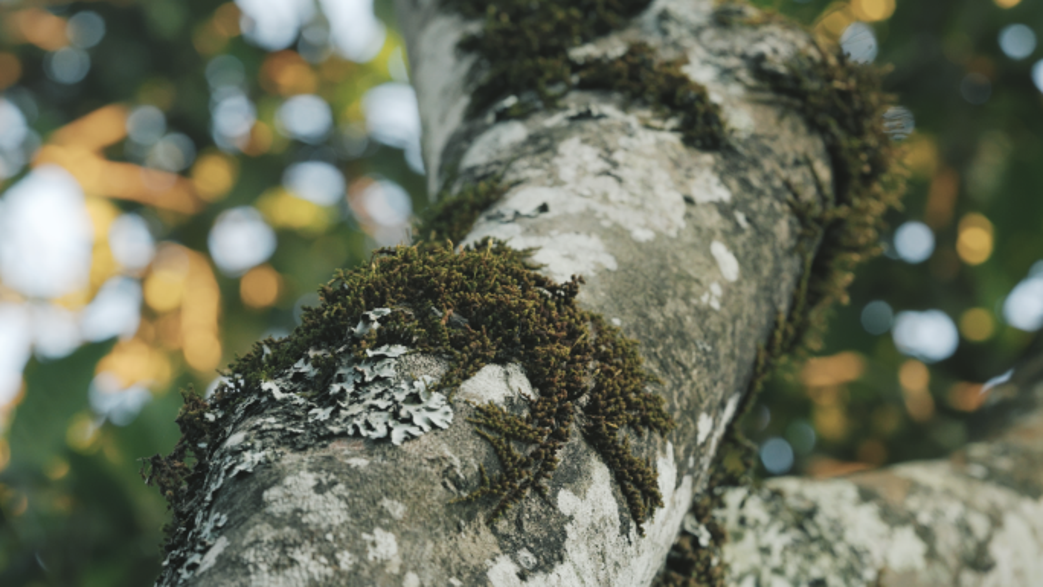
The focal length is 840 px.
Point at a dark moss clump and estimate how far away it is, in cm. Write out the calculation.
Location: (476, 337)
Endpoints: (261, 342), (659, 397)
Size in the image = √((659 - 261)² + (397 - 342)²) = 402 px
Physical size ≈ 11.5 cm
Depth = focal length · physical size / size in the image = 840 · 11.5 / 402 = 24.0 cm
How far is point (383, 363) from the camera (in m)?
0.23
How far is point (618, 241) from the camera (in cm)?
28.0
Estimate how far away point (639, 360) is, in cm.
25.5
